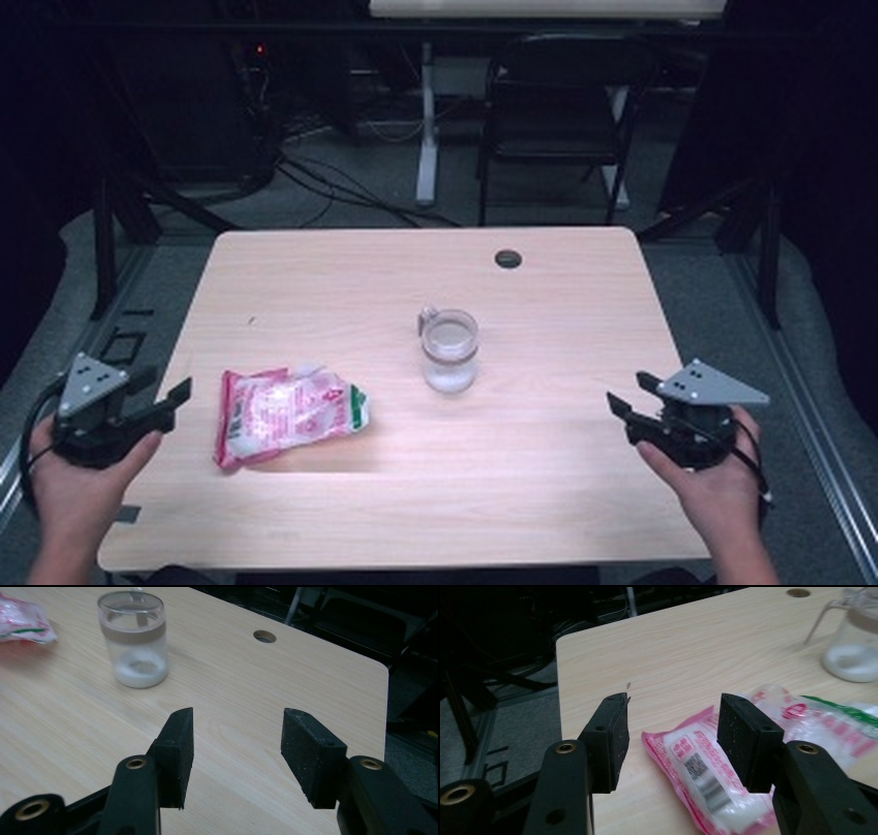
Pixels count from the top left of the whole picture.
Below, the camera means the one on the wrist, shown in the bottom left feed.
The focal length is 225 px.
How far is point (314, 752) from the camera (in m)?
0.073
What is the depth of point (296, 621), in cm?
176.1
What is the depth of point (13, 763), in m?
0.231
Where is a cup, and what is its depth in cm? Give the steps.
Pixel: (134, 640)
Edges: (106, 644), (165, 633)
Span in pixels = sqrt((165 - 106)^2 + (644 - 633)^2) = 60 px
True span ≈ 7.3 cm
Depth = focal length * true span / span in pixels = 225 * 7.3 / 60 = 27.4 cm
